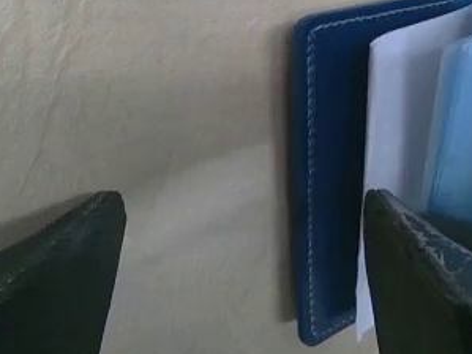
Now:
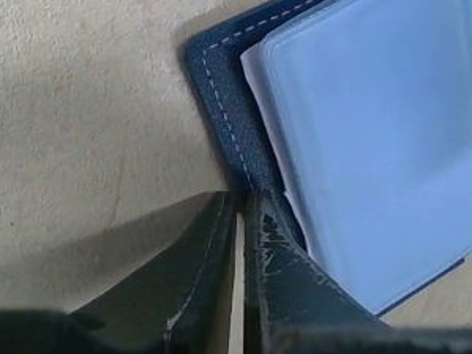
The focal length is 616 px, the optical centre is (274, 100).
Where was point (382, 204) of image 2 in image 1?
hidden
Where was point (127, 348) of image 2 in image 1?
on the gripper
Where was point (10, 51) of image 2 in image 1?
[101, 42]
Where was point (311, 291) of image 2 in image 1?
on the gripper
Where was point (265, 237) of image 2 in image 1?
on the gripper
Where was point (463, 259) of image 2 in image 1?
hidden
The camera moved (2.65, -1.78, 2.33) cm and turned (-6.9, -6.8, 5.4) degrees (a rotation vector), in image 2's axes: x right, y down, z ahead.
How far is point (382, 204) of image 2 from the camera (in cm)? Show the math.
In image 1: hidden, so can't triangulate
Depth by eye ≈ 16.6 cm
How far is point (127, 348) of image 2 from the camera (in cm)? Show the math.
In image 1: it moves with the camera, so can't triangulate
Depth by eye ≈ 4.0 cm
